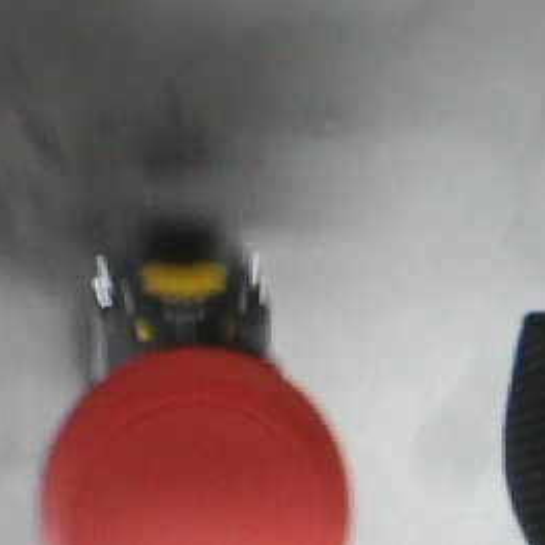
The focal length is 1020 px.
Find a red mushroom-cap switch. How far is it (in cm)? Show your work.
Position in the image: (195, 498)
Edges: (42, 507), (347, 507)
Span in pixels = 347 - 42 = 305 px
Real span: about 3.4 cm
Distance from the camera = focal length * real span / span in pixels = 1020 * 3.4 / 305 = 11.4 cm
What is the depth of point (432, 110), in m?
0.188
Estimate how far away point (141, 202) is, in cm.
18.8
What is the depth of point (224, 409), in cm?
11.4
